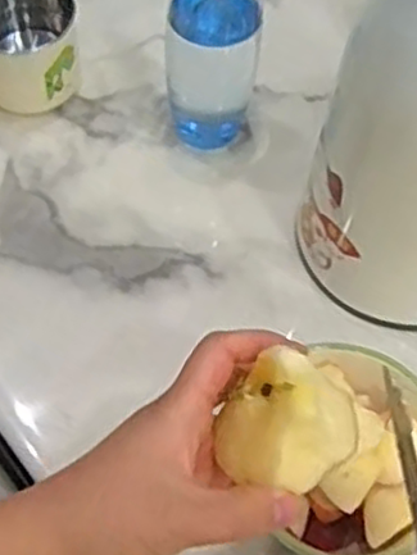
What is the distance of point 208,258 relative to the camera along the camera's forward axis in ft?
1.895

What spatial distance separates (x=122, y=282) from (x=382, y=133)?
0.210 meters

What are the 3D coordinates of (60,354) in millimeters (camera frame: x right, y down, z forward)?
(-99, 51, 547)

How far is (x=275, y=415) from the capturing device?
1.183 feet

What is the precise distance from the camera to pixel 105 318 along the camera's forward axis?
55.6 centimetres

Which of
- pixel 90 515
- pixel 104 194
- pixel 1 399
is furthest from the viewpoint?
pixel 104 194

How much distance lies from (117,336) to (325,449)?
218 mm

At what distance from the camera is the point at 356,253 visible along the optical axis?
0.514 metres

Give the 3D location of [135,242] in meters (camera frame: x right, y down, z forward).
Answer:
(-0.052, -0.025, 0.578)

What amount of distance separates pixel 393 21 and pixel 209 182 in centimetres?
22.7

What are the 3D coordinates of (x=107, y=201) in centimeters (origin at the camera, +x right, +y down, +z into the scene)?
(-7.4, -5.5, 59.4)

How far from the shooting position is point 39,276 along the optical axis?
1.855ft

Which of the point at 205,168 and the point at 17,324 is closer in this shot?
the point at 17,324

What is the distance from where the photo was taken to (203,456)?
39.2 centimetres

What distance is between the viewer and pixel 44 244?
578 millimetres

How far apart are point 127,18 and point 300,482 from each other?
0.464 meters

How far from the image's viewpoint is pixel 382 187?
46.8 cm

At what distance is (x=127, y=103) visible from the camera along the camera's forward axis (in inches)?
25.49

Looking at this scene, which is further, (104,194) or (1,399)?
(104,194)

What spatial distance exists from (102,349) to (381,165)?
0.217 metres

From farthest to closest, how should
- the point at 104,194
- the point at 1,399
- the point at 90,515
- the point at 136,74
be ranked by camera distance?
the point at 136,74
the point at 104,194
the point at 1,399
the point at 90,515

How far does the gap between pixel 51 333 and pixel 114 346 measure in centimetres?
4.3
